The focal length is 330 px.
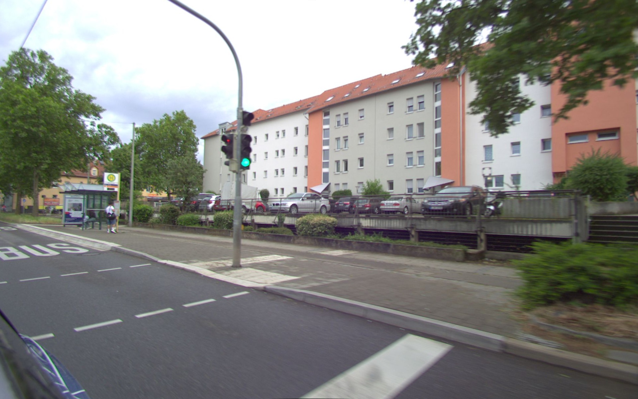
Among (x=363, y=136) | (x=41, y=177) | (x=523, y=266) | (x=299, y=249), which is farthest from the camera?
(x=363, y=136)

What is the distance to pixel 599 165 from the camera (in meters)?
15.6

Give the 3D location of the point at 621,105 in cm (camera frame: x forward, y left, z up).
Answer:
(2291, -2128, 620)

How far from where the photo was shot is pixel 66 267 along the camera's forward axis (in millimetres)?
8331

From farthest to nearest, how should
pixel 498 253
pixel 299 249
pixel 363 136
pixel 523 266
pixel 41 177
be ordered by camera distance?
pixel 363 136
pixel 41 177
pixel 299 249
pixel 498 253
pixel 523 266

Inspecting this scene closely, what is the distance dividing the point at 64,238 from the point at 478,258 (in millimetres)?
17305

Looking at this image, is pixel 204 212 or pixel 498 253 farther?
pixel 204 212

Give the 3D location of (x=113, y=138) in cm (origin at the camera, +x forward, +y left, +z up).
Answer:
(2999, 1812, 524)

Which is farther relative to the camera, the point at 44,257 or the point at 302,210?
the point at 302,210

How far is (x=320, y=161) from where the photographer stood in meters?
40.1

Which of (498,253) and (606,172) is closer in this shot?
(498,253)

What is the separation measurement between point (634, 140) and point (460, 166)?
11.1 meters

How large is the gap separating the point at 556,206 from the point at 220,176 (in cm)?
5082

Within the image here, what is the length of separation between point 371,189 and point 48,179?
31062 mm

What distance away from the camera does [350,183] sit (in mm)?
37440

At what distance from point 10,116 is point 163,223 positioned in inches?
572

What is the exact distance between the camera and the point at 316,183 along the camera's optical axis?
40.1 m

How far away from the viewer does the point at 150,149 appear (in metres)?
51.9

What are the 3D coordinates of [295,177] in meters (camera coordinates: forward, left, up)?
(44.67, 2.48, 2.74)

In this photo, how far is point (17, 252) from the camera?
11016 millimetres

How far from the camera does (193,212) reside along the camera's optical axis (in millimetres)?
27248

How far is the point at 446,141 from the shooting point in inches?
1179

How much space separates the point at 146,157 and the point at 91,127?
2392 centimetres
